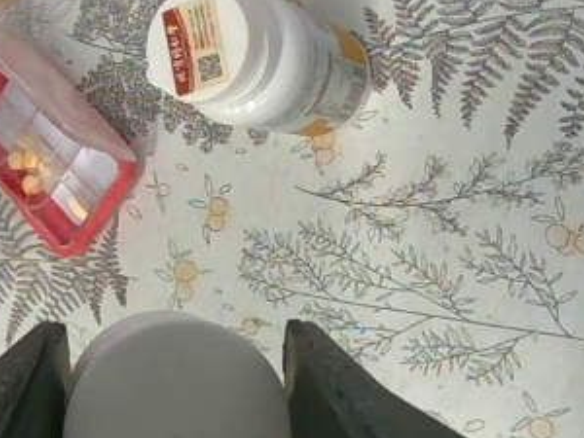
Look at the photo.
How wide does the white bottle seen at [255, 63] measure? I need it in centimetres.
~4.6 cm
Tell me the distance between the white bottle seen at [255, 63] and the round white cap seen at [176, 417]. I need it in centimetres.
~17.1 cm
